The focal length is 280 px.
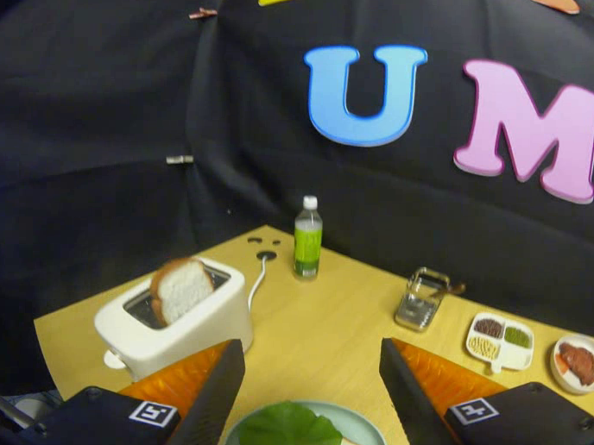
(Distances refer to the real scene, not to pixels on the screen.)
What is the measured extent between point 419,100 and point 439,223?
0.337m

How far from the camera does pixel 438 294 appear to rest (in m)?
0.459

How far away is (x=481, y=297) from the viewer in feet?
1.927

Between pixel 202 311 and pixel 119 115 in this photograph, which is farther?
pixel 119 115

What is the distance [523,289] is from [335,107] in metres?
0.717

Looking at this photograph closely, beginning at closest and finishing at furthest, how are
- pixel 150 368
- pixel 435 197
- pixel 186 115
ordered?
pixel 150 368
pixel 435 197
pixel 186 115

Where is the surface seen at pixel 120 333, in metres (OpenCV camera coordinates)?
(-0.201, 0.138, 0.249)

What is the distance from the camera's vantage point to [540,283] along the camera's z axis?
18.87 inches

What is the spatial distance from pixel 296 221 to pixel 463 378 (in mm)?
553

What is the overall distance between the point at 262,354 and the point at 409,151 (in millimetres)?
578

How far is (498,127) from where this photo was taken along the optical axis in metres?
0.458

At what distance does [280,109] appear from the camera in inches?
30.51

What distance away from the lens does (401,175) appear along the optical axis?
633 millimetres

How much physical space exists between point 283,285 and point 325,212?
28.1 cm

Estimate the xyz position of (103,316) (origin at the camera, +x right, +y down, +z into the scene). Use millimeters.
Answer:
(-240, 127, 267)

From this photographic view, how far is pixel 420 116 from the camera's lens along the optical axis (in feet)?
1.836

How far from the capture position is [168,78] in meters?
0.824

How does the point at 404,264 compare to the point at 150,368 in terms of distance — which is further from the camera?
the point at 404,264

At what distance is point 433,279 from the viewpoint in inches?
19.95

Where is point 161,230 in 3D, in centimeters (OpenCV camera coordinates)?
(-50.1, 3.0, 96.5)

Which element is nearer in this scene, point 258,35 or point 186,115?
point 258,35

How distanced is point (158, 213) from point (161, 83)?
54.6cm

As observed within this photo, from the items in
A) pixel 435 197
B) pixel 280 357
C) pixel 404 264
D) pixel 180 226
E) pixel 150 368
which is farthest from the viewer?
pixel 180 226
